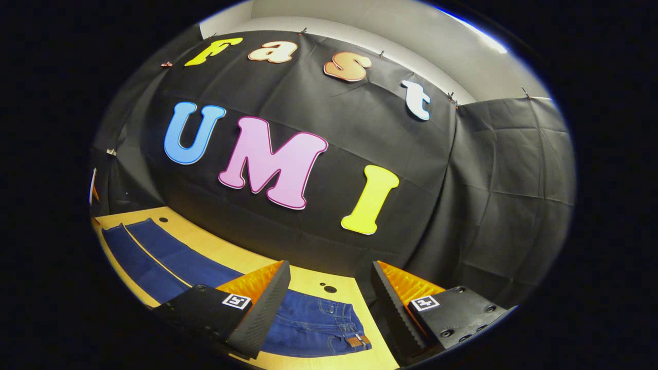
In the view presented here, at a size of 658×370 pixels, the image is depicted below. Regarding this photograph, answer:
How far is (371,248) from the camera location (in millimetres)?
667

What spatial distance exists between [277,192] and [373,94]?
580 millimetres

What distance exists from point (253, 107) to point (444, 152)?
88.5cm

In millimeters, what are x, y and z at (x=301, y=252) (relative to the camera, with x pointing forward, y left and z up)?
(625, 117, -295)

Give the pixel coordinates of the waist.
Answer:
[329,324]

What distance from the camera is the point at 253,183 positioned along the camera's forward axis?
21.36 inches

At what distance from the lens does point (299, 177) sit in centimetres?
56.2

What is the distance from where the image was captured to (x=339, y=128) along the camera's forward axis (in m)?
0.555

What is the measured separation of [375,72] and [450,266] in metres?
1.072

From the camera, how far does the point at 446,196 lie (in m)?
0.665

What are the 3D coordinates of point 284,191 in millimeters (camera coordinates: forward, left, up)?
(562, 160, -12)

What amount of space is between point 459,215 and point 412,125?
20.56 inches

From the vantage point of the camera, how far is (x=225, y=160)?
515 mm

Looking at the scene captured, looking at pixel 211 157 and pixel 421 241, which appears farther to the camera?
pixel 421 241

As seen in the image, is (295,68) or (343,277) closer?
(295,68)

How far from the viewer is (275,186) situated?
55.5cm

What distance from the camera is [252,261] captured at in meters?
0.556
